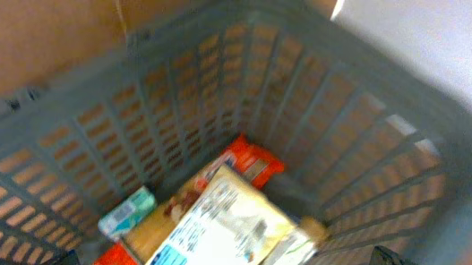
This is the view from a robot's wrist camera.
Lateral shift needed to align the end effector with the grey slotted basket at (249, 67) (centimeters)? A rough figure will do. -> Right by 3 cm
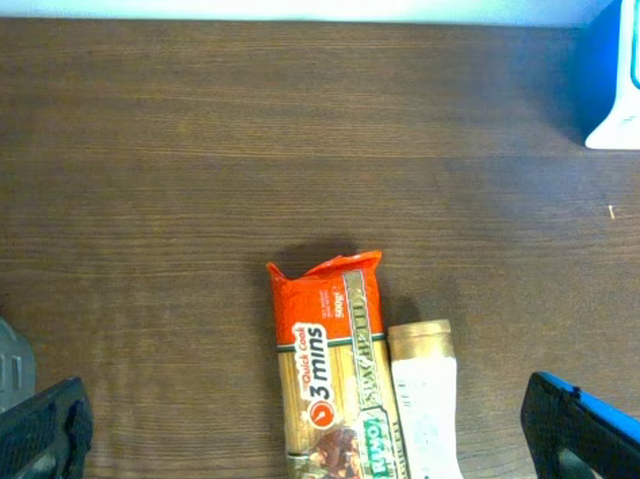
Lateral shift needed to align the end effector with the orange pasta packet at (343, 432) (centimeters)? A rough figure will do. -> Right by 2 cm
